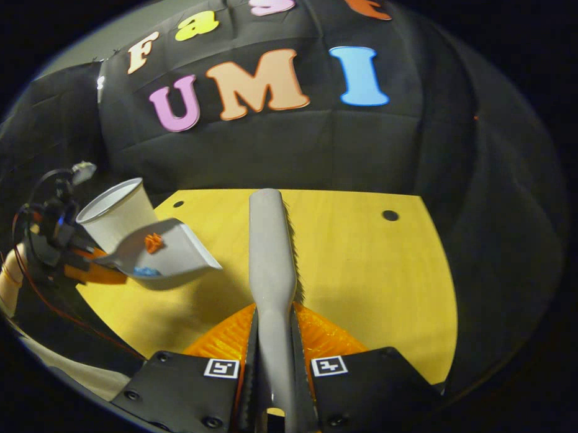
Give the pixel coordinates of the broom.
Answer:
[270,242]

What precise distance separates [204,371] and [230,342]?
33 mm

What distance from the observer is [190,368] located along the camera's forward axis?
1.97 inches

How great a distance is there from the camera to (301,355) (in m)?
0.072

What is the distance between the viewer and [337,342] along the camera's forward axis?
0.274ft

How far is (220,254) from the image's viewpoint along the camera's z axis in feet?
1.183

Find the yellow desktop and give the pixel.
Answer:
[365, 273]

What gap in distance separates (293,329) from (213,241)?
13.18 inches

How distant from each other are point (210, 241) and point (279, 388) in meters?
0.368

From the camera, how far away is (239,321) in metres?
0.104

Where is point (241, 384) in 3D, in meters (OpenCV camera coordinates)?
(-0.015, 0.070, 0.048)

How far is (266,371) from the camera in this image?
0.074 meters

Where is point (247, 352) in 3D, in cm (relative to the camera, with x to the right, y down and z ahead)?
(-1.8, 7.1, 7.3)

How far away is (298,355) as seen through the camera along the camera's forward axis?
72 mm

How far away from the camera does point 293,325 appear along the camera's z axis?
101 mm
